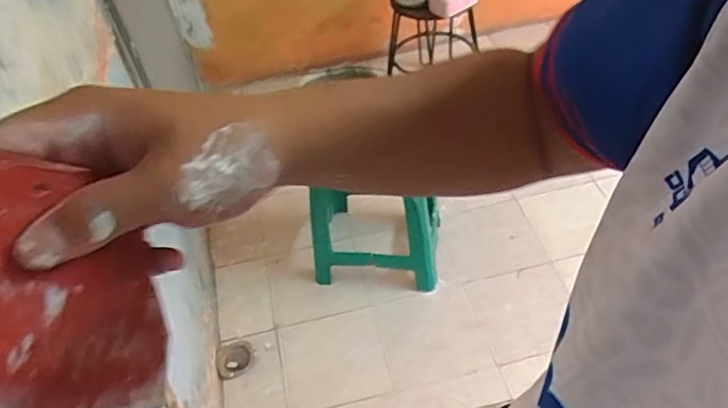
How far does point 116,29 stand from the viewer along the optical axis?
1679mm

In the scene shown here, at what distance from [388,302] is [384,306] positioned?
0.019m

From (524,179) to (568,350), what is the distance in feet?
0.538

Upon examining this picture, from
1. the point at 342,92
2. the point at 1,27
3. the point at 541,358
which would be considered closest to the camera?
the point at 342,92

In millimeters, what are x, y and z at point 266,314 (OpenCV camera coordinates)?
(-312, 357, 1838)

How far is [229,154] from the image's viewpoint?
0.250 metres

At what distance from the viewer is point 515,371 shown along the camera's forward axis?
1.586 m

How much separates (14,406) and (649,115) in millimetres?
383

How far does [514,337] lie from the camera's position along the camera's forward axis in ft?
5.447

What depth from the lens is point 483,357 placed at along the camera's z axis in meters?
1.628

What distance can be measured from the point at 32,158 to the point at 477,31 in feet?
8.228

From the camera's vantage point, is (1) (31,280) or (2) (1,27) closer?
(1) (31,280)

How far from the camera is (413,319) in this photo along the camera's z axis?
175.9 centimetres

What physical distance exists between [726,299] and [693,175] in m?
0.061

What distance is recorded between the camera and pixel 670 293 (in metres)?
0.233

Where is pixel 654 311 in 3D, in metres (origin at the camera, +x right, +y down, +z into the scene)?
(0.123, 0.046, 0.240)

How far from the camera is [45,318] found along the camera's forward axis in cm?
23.5

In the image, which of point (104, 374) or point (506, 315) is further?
point (506, 315)

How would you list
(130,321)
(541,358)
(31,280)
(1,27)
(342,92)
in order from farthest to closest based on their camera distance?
(541,358) > (1,27) > (342,92) > (130,321) > (31,280)

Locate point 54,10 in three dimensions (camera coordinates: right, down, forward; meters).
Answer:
(-0.639, -0.397, 1.230)

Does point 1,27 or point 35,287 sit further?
point 1,27

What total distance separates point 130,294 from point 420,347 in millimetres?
1506

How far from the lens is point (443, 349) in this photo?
5.495 ft
